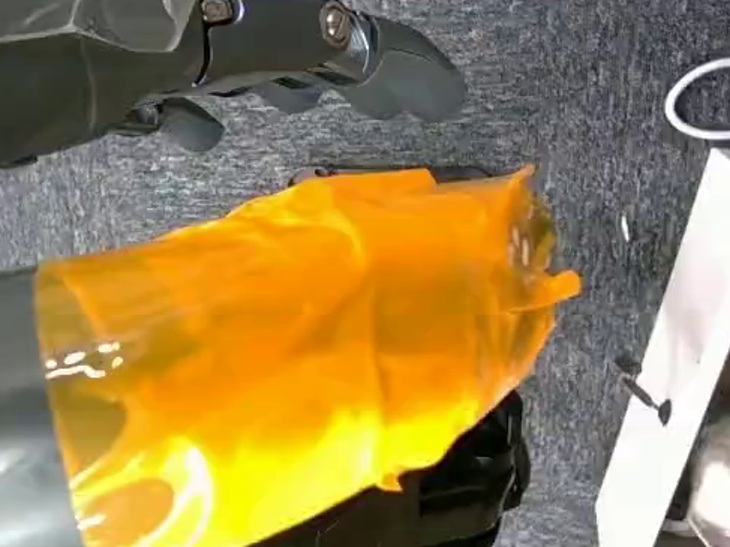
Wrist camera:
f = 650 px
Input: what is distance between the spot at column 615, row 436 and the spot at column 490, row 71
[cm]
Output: 34.5
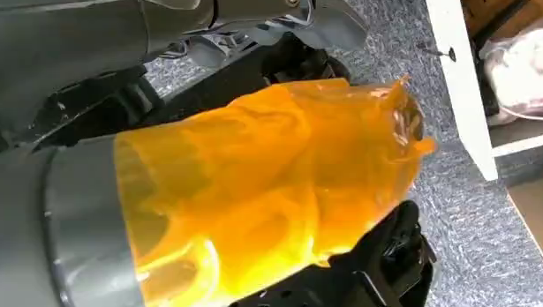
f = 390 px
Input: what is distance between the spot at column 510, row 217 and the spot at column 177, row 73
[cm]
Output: 61.9
